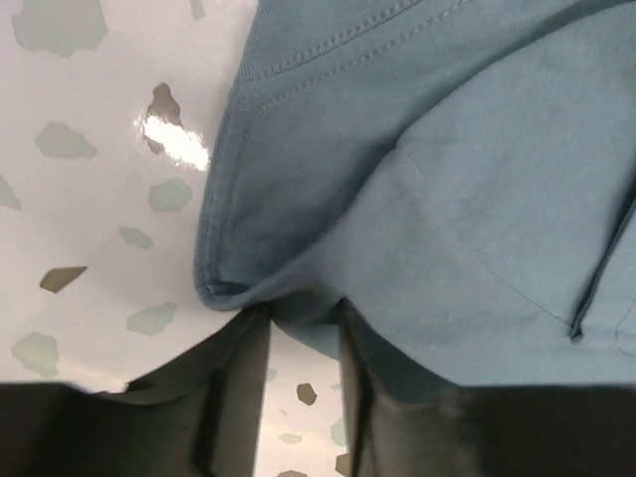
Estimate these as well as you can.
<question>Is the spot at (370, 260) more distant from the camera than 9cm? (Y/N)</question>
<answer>Y</answer>
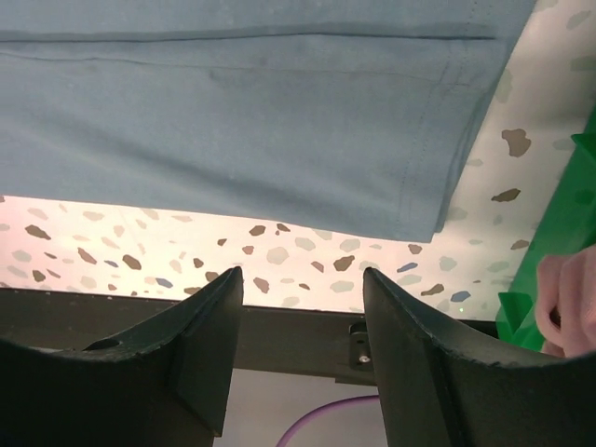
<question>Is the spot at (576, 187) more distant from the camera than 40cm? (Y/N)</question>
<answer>N</answer>
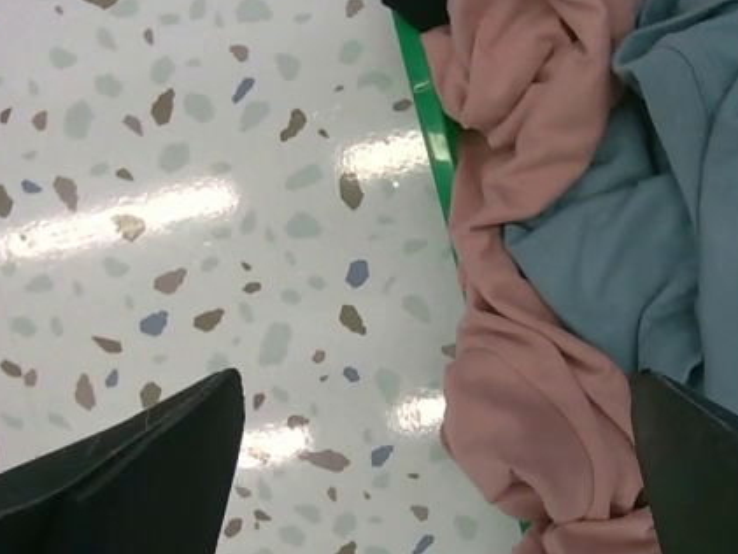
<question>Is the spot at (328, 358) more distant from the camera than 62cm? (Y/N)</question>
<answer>N</answer>
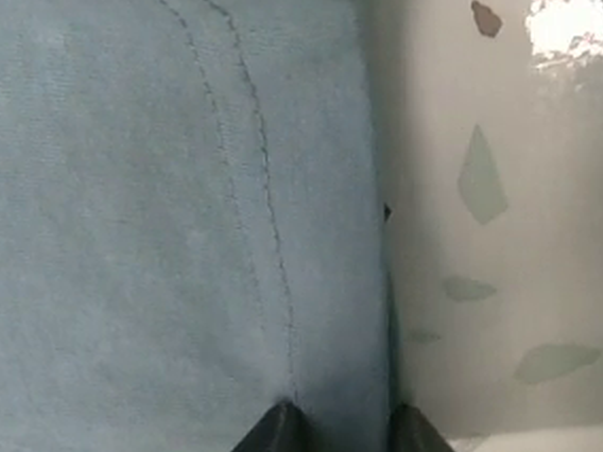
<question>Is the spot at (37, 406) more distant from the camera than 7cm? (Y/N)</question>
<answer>Y</answer>
